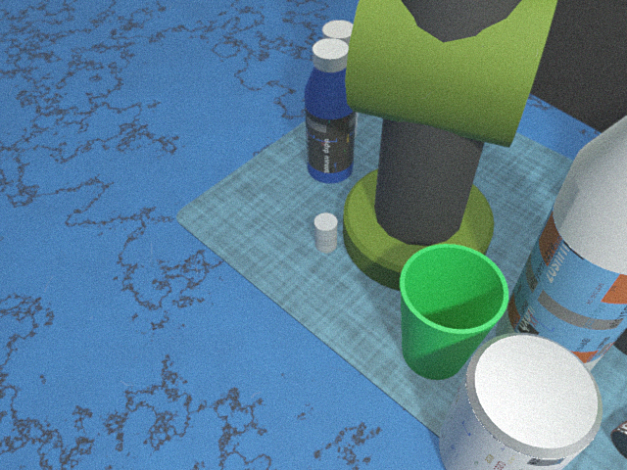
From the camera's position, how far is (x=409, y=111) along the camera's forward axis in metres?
0.358

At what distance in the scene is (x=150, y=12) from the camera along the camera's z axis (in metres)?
0.781

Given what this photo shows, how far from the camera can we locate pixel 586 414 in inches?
11.96

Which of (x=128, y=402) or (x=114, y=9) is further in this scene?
(x=114, y=9)

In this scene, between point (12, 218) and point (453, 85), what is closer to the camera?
point (453, 85)

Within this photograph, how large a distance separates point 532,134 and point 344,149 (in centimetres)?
22.2

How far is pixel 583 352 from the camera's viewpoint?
38.3 centimetres

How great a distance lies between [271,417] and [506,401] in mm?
182

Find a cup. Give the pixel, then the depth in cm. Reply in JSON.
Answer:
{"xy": [448, 302], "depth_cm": 43.7}

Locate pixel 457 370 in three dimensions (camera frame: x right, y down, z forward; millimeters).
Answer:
(108, 103, 425)

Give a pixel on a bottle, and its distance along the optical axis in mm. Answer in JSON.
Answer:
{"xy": [329, 115], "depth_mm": 498}

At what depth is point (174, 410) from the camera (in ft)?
1.397

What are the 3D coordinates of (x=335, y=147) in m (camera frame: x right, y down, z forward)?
(0.021, -0.082, 0.528)

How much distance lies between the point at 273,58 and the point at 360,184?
0.275 meters

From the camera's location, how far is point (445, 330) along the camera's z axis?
14.00 inches

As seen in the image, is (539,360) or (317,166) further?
(317,166)

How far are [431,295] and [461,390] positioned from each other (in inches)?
4.35

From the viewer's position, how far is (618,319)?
34.9cm

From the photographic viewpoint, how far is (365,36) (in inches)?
13.25
